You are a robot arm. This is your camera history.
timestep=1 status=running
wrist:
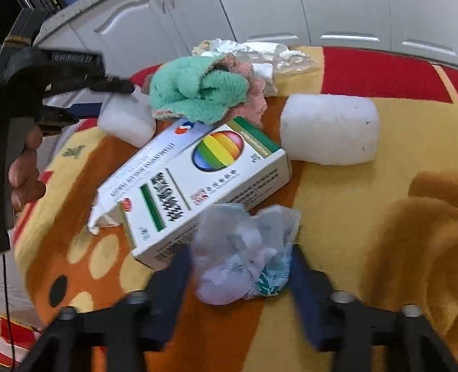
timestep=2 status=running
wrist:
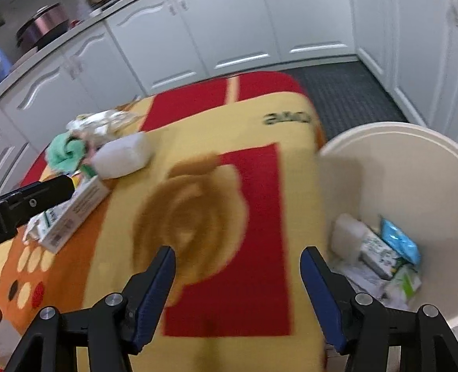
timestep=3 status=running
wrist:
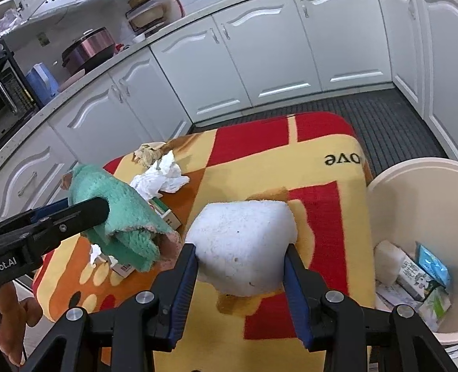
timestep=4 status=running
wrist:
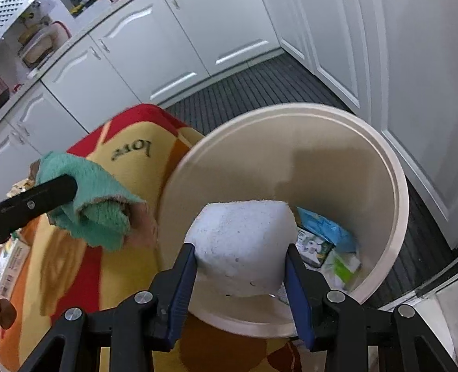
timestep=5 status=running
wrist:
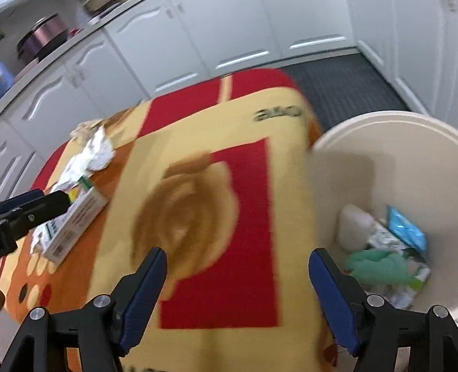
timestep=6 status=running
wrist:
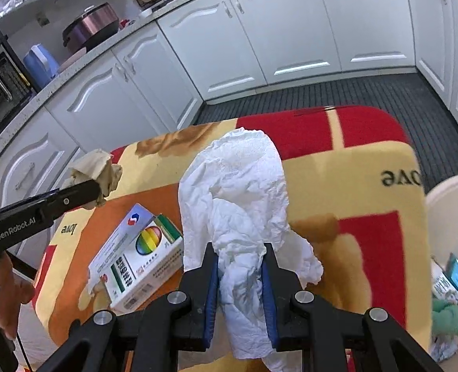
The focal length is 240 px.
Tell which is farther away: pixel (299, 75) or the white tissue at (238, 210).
Pixel (299, 75), it's more distant.
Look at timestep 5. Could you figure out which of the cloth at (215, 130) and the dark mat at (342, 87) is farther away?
The dark mat, it's more distant.
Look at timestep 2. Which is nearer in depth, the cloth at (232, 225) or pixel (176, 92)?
The cloth at (232, 225) is nearer.
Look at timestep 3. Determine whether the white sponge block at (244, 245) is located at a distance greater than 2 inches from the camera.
Yes.
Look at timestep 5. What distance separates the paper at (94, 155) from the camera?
I'd say 11.4 inches.
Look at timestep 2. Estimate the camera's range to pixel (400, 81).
About 28.7 inches.
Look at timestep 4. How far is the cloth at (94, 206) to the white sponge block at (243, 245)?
About 3.9 inches, straight-line.
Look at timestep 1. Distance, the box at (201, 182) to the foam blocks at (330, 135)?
That's roughly 3.0 inches.
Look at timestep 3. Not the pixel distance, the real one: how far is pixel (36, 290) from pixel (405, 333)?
About 21.4 inches, straight-line.
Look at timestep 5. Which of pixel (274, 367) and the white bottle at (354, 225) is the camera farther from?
The farther one is the white bottle at (354, 225).
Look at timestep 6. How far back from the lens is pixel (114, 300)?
I'd say 7.8 inches.
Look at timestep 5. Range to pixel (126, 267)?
I'd say 7.5 inches.
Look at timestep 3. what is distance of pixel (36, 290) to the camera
I'd say 13.1 inches.
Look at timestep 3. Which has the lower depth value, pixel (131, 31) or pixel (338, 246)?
Going with pixel (338, 246).
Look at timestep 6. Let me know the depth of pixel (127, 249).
It's about 9.2 inches away.
